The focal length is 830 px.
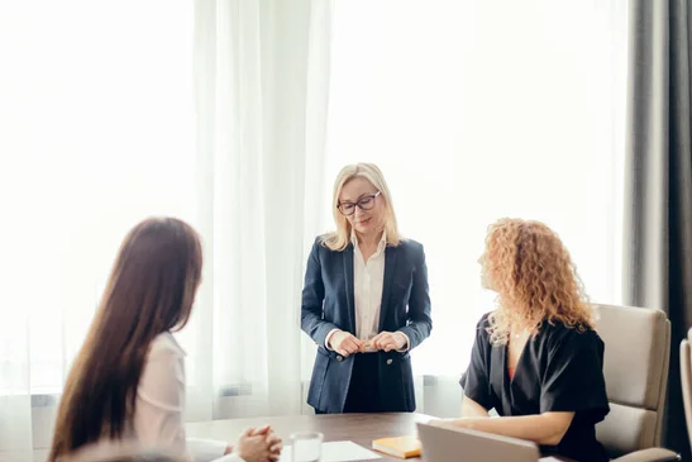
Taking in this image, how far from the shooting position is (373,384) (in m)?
2.82

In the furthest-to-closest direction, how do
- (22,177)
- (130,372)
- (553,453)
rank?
(22,177) → (553,453) → (130,372)

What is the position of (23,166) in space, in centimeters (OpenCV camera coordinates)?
(-114, -23, 295)

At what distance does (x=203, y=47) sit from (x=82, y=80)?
464 mm

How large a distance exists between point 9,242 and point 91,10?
0.89 m

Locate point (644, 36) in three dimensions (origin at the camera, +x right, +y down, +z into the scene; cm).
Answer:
(133, -87, 372)

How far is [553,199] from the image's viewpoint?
3.79m

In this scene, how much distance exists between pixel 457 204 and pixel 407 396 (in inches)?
41.2

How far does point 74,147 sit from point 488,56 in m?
1.81

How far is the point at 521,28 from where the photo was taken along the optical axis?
12.2 ft

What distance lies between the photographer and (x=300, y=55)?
3.33 m

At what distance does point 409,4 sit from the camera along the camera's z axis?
3.53 metres

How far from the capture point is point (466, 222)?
3626 millimetres

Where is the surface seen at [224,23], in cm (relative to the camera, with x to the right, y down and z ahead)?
(-47, -80, 322)

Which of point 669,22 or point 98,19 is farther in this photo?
point 669,22

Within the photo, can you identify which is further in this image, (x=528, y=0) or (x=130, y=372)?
(x=528, y=0)

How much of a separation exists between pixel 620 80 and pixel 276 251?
180 centimetres

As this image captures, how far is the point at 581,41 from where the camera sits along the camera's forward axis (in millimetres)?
3809

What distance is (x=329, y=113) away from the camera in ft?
11.1

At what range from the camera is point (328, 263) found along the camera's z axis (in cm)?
293

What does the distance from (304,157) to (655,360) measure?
1528 millimetres

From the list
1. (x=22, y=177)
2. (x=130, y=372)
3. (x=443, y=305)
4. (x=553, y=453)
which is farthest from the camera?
(x=443, y=305)
